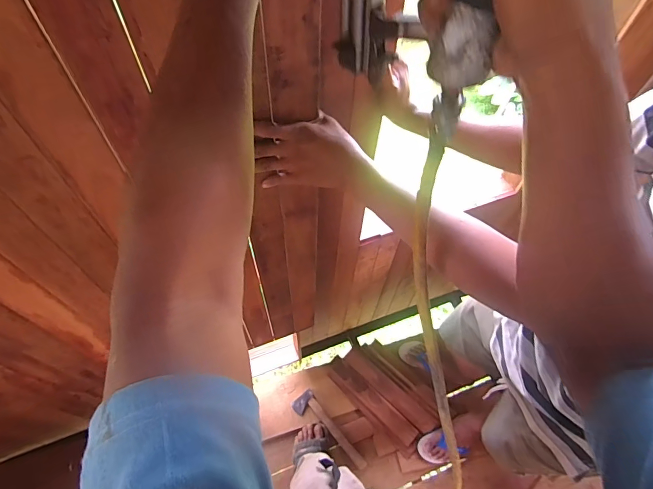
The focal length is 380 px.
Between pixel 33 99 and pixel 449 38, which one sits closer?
pixel 449 38

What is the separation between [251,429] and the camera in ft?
0.640

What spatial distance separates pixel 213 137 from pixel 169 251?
0.073 meters

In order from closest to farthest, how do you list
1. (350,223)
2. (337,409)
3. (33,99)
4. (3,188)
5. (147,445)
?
(147,445) → (33,99) → (3,188) → (350,223) → (337,409)

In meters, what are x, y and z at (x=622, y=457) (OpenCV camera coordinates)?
(0.180, 0.130, 0.247)

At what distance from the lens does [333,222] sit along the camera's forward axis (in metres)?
0.908

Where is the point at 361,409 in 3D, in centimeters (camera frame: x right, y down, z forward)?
(12.0, 59.5, 140.8)

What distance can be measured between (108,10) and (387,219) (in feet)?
1.226

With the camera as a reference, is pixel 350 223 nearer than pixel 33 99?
No

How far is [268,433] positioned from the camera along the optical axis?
52.93 inches

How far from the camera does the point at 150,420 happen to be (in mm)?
172

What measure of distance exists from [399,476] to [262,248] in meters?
0.998

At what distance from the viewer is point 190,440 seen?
16.9 cm

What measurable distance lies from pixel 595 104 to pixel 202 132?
0.740 ft

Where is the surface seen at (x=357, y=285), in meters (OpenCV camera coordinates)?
(0.097, 0.135, 1.279)

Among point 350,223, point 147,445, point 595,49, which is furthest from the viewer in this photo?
point 350,223

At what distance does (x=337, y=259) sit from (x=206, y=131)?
0.842 metres

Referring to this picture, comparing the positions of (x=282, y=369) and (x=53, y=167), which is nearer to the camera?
(x=53, y=167)

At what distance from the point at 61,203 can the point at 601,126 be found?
56.1 cm

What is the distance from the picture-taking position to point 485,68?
24.8 centimetres

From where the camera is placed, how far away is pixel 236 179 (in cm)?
24.8

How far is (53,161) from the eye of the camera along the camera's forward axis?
427mm

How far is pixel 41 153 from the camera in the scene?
413 mm
